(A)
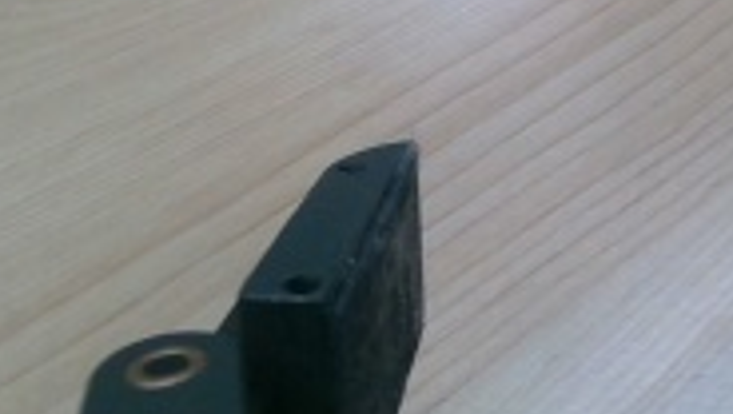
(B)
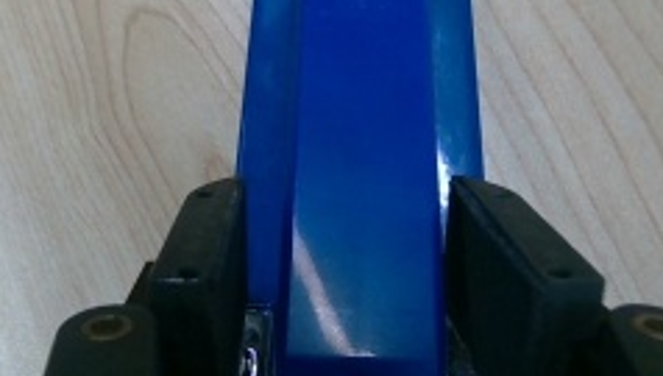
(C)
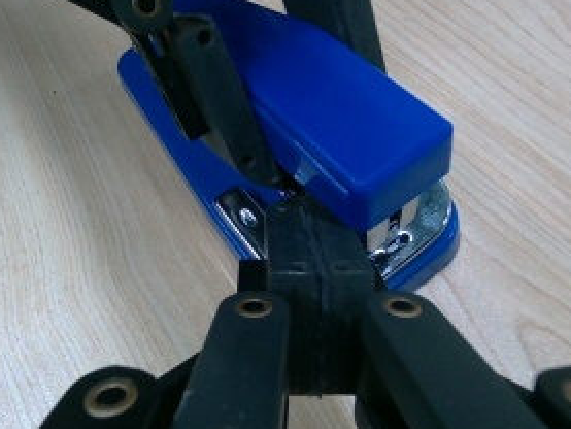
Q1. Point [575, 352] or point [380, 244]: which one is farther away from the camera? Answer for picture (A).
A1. Point [575, 352], it's more distant.

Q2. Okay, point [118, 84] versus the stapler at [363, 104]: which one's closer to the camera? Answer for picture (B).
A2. The closer one is the stapler at [363, 104].

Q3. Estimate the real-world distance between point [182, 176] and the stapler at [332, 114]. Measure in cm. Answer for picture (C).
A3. Around 8.0 cm, point to point.

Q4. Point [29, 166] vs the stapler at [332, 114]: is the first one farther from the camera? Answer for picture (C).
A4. yes

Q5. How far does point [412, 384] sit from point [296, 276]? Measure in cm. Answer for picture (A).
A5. Around 11.2 cm.

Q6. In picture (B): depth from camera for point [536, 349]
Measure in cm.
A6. It's 7.1 cm away.

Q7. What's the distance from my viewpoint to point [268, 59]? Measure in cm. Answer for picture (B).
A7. It's about 11.5 cm away.

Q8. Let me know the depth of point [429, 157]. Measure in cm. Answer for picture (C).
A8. 8.0 cm or so.

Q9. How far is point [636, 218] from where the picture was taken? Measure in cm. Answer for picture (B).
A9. It's 13.9 cm away.

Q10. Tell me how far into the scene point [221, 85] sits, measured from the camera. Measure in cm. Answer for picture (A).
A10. Close to 24.4 cm.

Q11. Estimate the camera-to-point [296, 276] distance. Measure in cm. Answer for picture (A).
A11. It's about 7.8 cm away.

